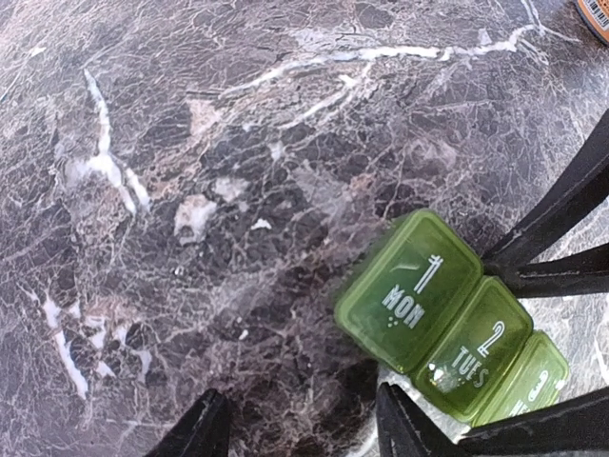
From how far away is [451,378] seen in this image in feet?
0.255

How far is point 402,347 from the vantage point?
0.078m

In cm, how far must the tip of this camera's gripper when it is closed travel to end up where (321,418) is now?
1.2

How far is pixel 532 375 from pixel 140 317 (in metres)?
0.130

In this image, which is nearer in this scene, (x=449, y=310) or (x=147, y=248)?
(x=449, y=310)

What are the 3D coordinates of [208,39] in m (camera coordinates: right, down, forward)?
(-0.035, -0.075, 0.111)

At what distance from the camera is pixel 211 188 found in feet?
0.341

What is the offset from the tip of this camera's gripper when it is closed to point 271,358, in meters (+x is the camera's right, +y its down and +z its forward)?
(-0.010, -0.013, 0.006)

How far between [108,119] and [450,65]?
0.462 ft

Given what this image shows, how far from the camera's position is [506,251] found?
0.090 metres

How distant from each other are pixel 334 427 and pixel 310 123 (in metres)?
0.105

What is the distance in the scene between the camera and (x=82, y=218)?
0.099m

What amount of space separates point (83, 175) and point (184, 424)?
0.091 metres

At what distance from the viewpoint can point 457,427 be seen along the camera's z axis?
3.91 inches

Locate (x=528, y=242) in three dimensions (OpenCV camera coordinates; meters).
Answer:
(0.072, 0.004, 0.084)

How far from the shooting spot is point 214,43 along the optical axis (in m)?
0.111

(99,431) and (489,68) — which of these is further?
(489,68)

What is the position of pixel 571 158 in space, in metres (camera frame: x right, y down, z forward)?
(0.135, -0.035, 0.119)

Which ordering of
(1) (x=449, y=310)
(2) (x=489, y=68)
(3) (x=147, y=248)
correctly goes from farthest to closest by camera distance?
1. (2) (x=489, y=68)
2. (3) (x=147, y=248)
3. (1) (x=449, y=310)

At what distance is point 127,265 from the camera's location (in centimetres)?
9.9

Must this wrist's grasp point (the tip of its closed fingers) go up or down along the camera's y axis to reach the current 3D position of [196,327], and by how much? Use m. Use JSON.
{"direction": "up", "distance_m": 0.023}

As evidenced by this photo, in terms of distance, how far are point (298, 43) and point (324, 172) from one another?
5.5 centimetres

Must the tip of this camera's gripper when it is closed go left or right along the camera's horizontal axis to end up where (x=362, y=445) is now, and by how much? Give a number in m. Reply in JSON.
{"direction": "right", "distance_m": 0.021}

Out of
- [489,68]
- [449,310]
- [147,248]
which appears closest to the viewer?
[449,310]

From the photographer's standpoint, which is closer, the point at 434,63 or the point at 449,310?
the point at 449,310

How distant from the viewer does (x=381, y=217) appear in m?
0.107

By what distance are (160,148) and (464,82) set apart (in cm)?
12.5
